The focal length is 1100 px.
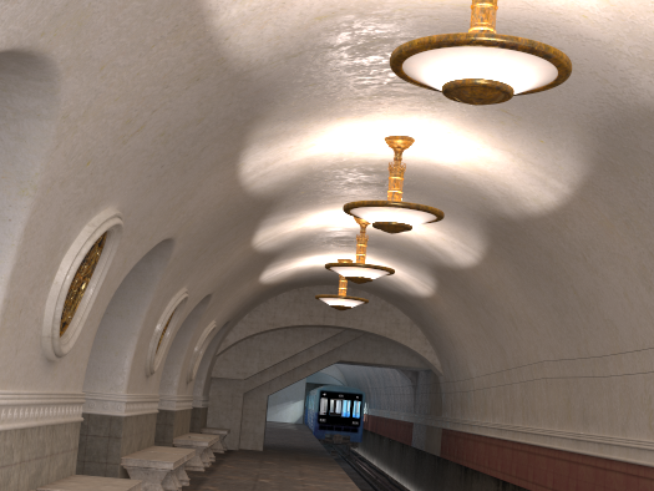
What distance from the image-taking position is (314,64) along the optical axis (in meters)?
8.34

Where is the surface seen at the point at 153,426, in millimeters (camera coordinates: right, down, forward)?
(-2447, 2559, 15459)

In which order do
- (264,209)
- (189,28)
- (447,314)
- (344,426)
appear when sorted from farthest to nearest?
1. (344,426)
2. (447,314)
3. (264,209)
4. (189,28)

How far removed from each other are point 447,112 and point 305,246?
28.2 ft

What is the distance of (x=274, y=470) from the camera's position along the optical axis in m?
20.2

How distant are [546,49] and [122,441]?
26.9 ft

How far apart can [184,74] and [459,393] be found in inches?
679

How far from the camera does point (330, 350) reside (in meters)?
27.2

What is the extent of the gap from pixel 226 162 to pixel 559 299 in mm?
5295

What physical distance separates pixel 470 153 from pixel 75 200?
16.6 ft

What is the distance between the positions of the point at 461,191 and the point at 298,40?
5486mm

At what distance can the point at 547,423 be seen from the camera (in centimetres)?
1566

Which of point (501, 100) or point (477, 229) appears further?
point (477, 229)

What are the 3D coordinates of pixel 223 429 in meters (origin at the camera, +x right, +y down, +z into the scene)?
(-2.40, 4.27, 25.42)

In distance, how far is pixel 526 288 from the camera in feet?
48.2

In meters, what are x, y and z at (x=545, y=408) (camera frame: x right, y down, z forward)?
(3.14, 2.34, 15.82)

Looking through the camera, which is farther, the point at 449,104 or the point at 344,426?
the point at 344,426

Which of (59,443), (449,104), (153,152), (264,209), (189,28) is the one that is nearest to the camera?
(189,28)

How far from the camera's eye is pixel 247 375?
25892 millimetres

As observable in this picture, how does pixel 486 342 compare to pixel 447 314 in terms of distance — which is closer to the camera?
pixel 486 342

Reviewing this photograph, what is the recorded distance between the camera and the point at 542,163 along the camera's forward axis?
1045cm

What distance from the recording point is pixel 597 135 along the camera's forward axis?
9025mm

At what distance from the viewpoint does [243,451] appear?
1021 inches
